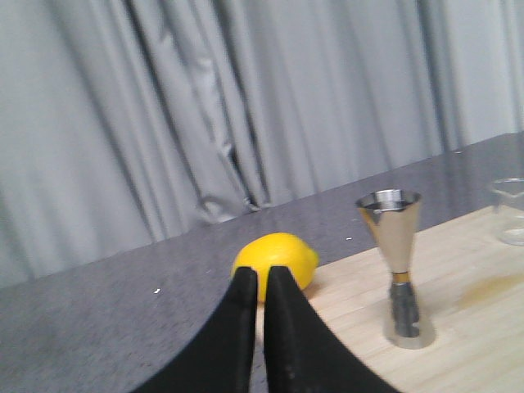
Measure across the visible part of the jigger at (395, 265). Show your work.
True size ≈ 12.1 cm
Edges: (387, 190), (404, 347)
Size in pixels = √((404 - 387)² + (347 - 190)²) = 158 px
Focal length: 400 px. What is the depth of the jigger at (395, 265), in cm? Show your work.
Depth = focal length · true size / size in pixels = 400 · 12.1 / 158 = 30.6 cm
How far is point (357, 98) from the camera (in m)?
0.83
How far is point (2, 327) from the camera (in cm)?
51.6
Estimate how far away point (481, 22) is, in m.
0.93
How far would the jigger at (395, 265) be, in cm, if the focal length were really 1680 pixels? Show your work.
Depth = focal length · true size / size in pixels = 1680 · 12.1 / 158 = 128.7 cm
